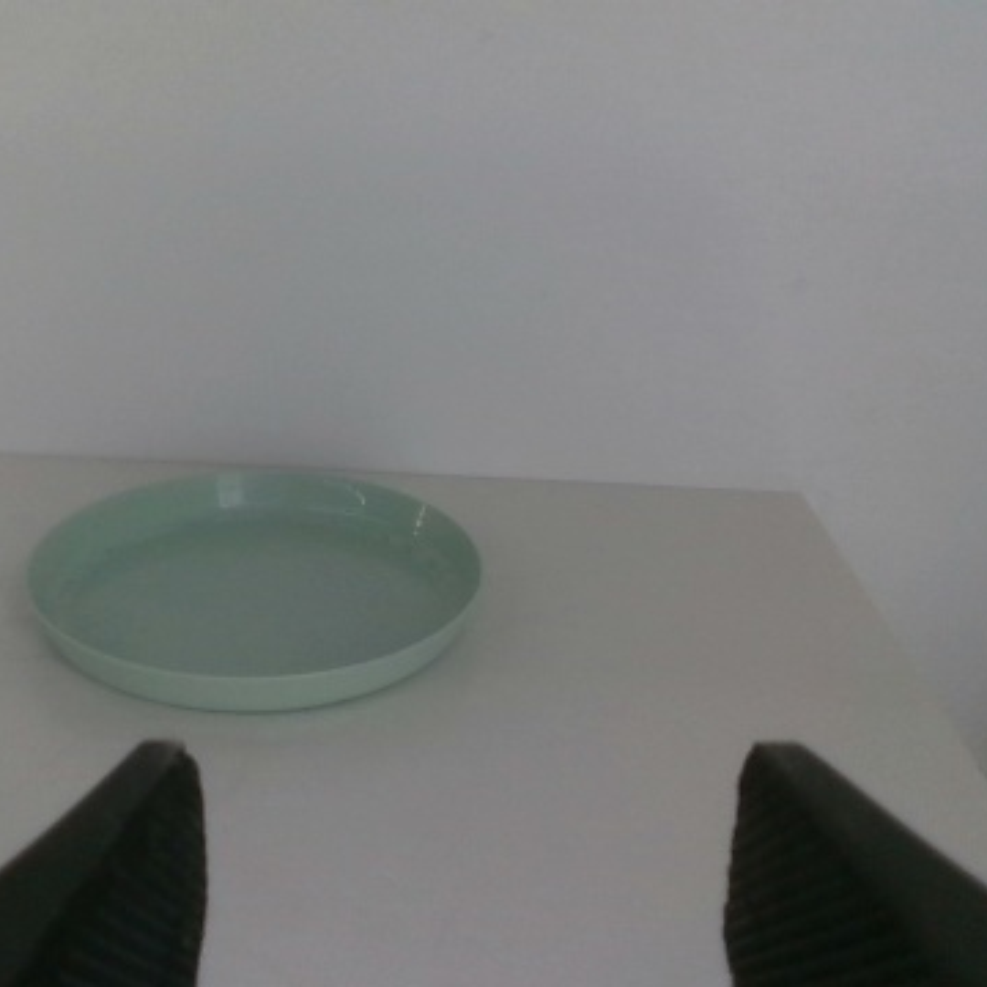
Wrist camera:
> How far does the hand have to reach forward to get level with the green bowl at (253, 582)?
A: 75 centimetres
B: 39 centimetres
B
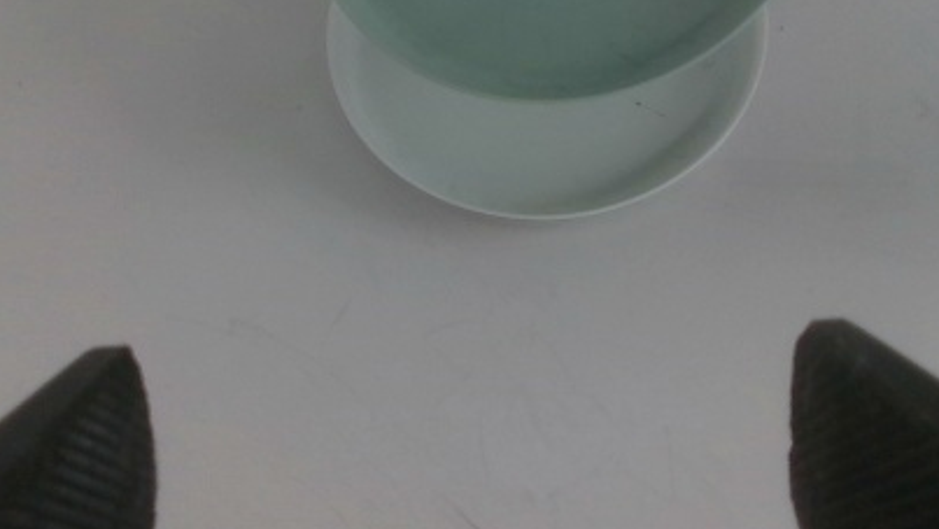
> How far does the hand have to reach forward to get level with the white bowl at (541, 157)?
A: 12 centimetres
B: 31 centimetres
C: 20 centimetres
D: 50 centimetres
B
